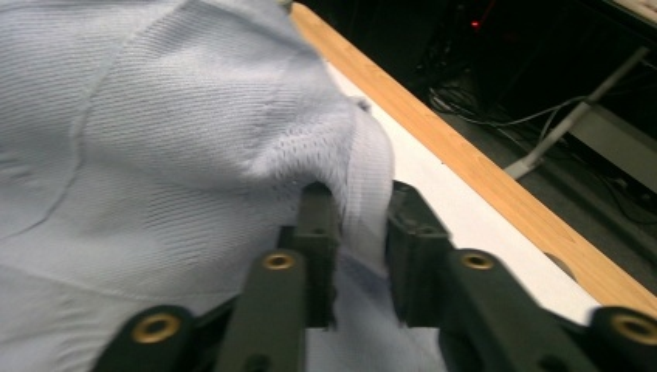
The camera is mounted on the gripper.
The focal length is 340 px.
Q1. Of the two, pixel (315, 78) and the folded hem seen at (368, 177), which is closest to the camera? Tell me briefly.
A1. The folded hem seen at (368, 177), it seems.

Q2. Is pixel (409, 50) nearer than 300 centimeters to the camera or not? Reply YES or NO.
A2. YES

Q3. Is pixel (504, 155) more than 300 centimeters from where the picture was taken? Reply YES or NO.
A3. NO

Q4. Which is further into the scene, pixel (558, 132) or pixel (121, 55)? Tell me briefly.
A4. Pixel (558, 132) is the more distant one.

